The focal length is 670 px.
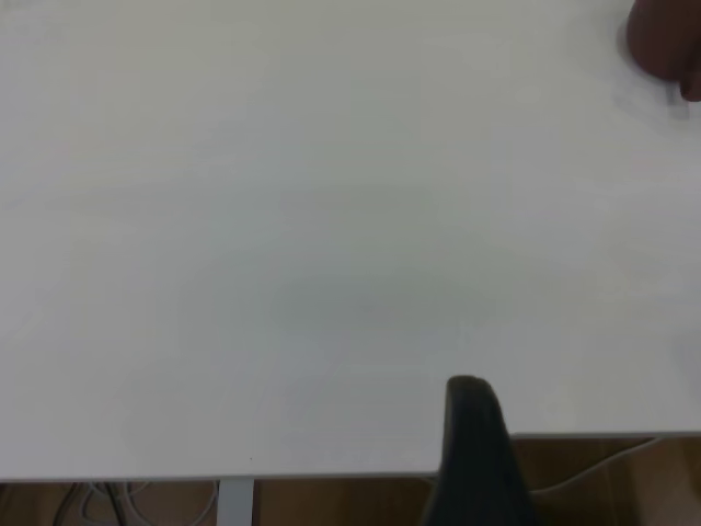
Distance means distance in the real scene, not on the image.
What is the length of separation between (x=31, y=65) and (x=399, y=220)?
1.168 ft

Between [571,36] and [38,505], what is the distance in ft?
3.958

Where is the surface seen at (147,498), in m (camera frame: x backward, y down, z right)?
(-1.253, 0.421, -0.390)

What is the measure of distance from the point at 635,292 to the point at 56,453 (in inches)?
16.62

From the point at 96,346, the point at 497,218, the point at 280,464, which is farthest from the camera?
the point at 497,218

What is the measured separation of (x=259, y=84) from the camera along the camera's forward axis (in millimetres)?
581

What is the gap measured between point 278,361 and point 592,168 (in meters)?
0.290

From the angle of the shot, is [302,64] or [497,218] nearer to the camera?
[497,218]

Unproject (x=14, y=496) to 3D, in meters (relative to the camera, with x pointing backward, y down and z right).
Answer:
(-1.262, 0.422, -0.640)

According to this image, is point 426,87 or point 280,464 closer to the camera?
point 280,464

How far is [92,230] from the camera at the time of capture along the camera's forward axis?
525 millimetres

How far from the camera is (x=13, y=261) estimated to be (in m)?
0.516

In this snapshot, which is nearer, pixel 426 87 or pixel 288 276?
pixel 288 276

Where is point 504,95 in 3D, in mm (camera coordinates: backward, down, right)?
(-570, -148, 124)

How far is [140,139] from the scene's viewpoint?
0.559 metres

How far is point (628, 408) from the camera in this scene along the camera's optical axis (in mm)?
462

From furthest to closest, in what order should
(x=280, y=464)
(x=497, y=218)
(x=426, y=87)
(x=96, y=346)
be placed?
1. (x=426, y=87)
2. (x=497, y=218)
3. (x=96, y=346)
4. (x=280, y=464)

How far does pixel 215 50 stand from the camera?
1.959 feet

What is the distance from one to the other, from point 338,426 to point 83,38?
16.43 inches

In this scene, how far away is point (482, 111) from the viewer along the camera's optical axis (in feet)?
1.851

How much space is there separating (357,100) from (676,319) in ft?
0.996

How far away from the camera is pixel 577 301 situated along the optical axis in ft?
1.617

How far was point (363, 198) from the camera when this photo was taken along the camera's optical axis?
532mm
